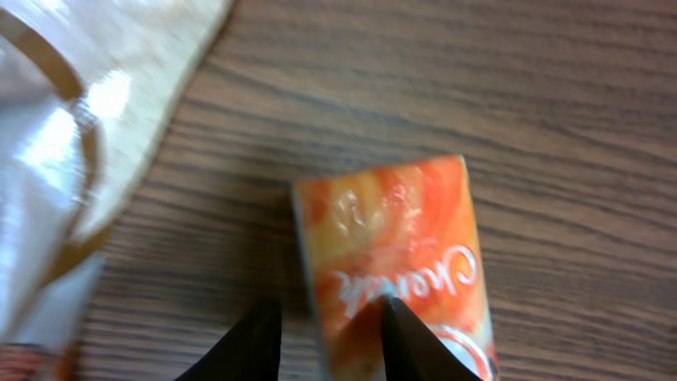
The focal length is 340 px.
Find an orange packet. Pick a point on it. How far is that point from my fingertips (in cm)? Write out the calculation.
Where the fingertips would meet: pixel (334, 315), depth ≈ 9.5 cm
Orange packet: pixel (386, 217), depth ≈ 9.3 cm
Ahead = object depth - fingertip depth = 9.3 - 9.5 = -0.2 cm
Right of the fingertips ≈ 1.4 cm
Down from the fingertips ≈ -2.7 cm
Total distance = √(ahead² + right² + down²) = √((-0.2)² + 1.4² + (-2.7)²) = 3.0 cm
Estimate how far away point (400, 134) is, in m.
0.124
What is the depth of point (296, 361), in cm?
11.7
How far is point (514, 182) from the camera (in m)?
0.129
